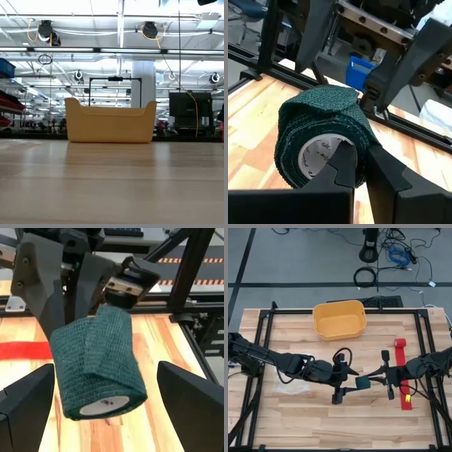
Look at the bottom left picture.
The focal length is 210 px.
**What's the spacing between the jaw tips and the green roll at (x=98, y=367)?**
0.005 m

